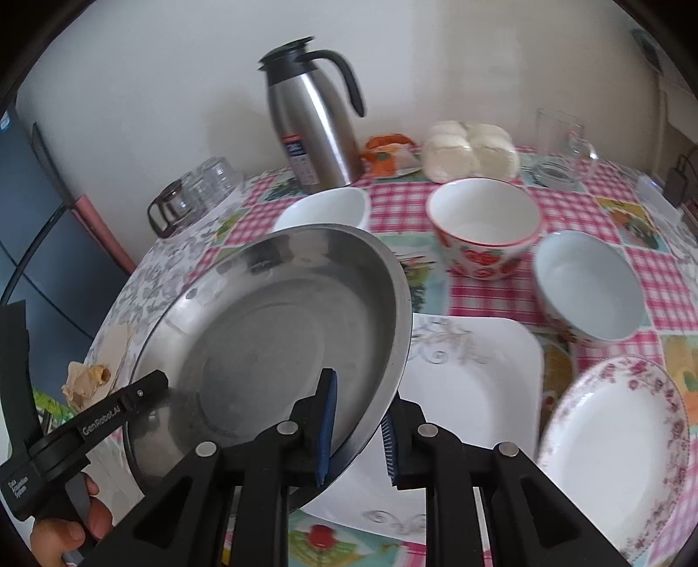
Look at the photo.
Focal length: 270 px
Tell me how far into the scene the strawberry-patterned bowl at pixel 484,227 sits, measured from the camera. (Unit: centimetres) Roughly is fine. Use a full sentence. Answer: The z-distance from the camera to the strawberry-patterned bowl at pixel 484,227 is 25 centimeters.
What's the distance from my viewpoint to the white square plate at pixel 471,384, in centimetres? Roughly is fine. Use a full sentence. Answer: The estimated depth of the white square plate at pixel 471,384 from the camera is 18 centimeters.
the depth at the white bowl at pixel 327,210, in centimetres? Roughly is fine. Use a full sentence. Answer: Seen from the camera, the white bowl at pixel 327,210 lies at a depth of 31 centimeters.
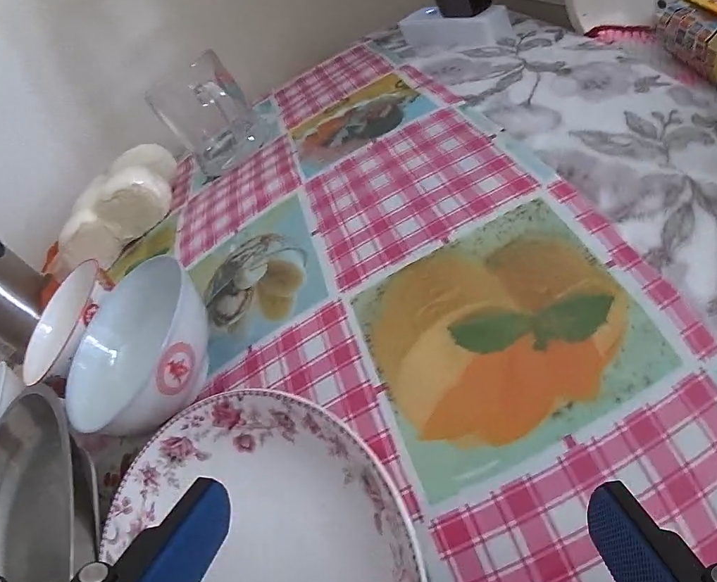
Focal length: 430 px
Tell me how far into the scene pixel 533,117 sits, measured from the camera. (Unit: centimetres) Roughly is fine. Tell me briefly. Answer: The z-distance from the camera to pixel 533,117 is 25 centimeters.
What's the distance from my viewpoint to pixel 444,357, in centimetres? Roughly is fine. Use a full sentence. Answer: The estimated depth of pixel 444,357 from the camera is 18 centimeters.
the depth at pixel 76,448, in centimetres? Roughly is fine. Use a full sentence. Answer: Seen from the camera, pixel 76,448 lies at a depth of 20 centimeters.
